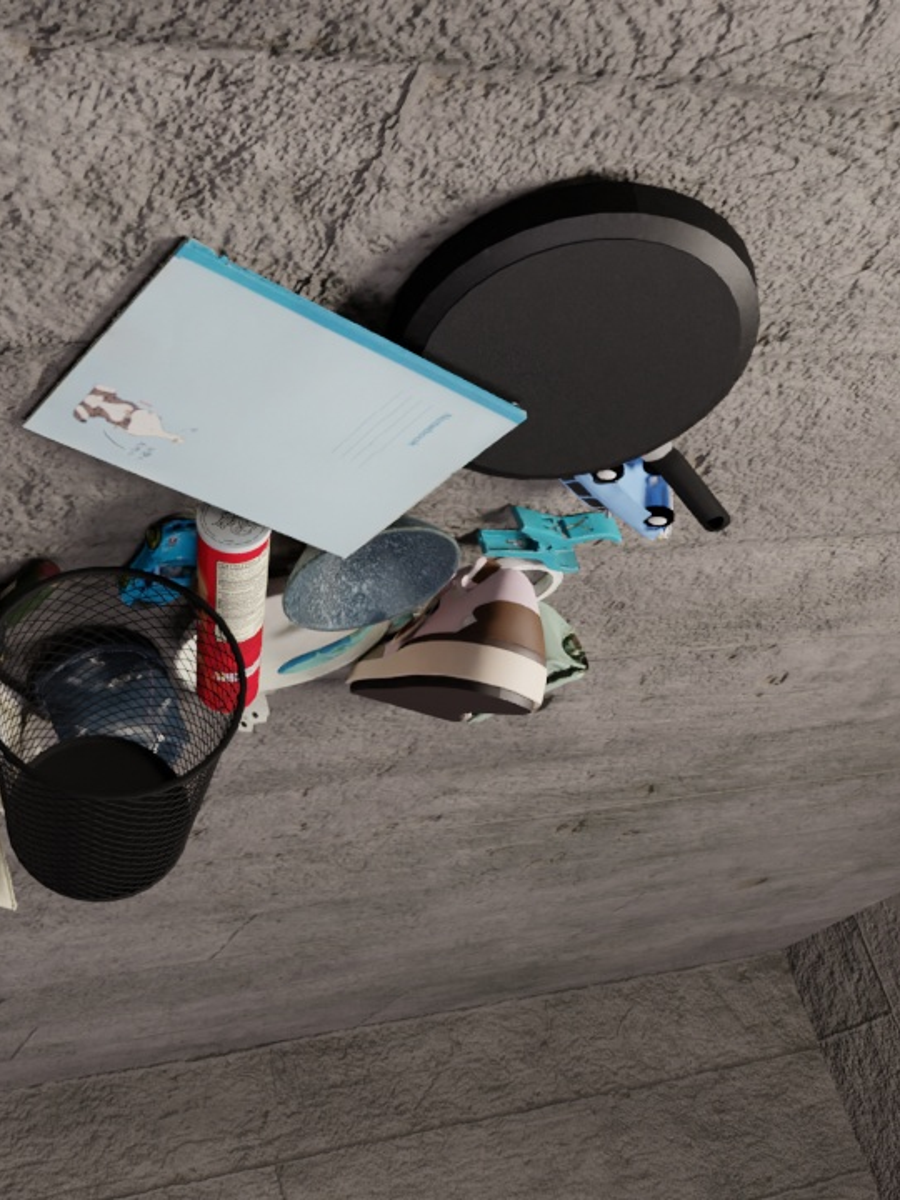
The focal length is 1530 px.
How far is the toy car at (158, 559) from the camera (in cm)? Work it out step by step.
Edges: (162, 518), (162, 606)
Actual span across the view ≈ 6.4 cm
Span in the image = 606 − 518 = 88 px
Distance from the camera = focal length × actual span ÷ span in the image = 1530 × 6.4 ÷ 88 = 111.3 cm
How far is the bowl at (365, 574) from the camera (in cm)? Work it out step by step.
Edges: (282, 606), (459, 550)
Actual span across the view ≈ 13.8 cm
Span in the image = √((459 − 282)² + (606 − 550)²) = 186 px
Distance from the camera = focal length × actual span ÷ span in the image = 1530 × 13.8 ÷ 186 = 113.5 cm
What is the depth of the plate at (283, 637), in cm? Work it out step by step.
Edges: (175, 663), (390, 624)
Actual span across the view ≈ 17.9 cm
Span in the image = √((390 − 175)² + (663 − 624)²) = 219 px
Distance from the camera = focal length × actual span ÷ span in the image = 1530 × 17.9 ÷ 219 = 125.1 cm
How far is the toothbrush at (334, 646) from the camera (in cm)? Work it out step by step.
Edges: (281, 673), (420, 616)
Actual span across the view ≈ 12.2 cm
Span in the image = √((420 − 281)² + (673 − 616)²) = 150 px
Distance from the camera = focal length × actual span ÷ span in the image = 1530 × 12.2 ÷ 150 = 124.4 cm
